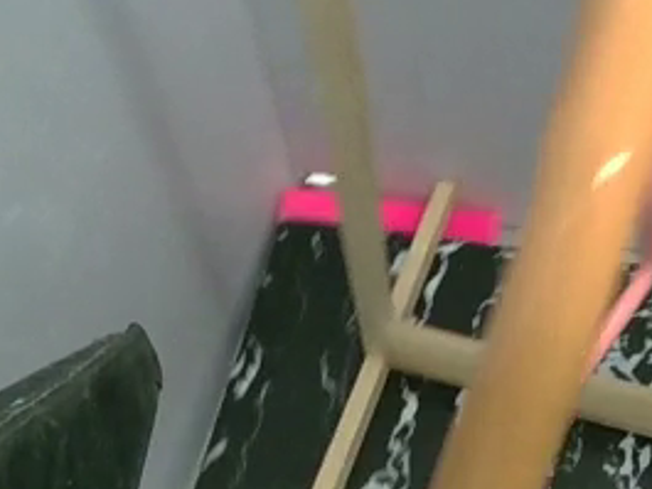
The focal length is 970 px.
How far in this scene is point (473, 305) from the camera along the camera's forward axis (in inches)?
25.25

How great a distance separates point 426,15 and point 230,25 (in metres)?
0.12

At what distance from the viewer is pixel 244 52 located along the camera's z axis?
23.70 inches

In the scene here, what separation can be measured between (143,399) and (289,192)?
1.859 feet

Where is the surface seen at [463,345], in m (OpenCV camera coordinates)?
(0.085, 0.062, 0.585)

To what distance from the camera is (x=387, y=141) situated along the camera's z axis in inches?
26.03

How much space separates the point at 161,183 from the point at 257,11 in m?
0.14

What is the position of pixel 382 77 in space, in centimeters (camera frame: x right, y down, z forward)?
(3.7, -10.6, 61.5)

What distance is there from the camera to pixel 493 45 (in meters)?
0.57

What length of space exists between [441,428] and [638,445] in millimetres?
121

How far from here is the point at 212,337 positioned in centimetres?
62.8

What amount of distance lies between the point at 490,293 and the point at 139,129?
271mm

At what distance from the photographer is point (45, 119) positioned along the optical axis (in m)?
0.41

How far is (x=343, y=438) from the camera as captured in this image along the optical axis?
0.58 metres

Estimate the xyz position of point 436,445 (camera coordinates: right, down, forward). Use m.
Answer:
(0.069, 0.124, 0.589)

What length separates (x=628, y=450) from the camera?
56.9cm

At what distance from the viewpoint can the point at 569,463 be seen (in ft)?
1.87
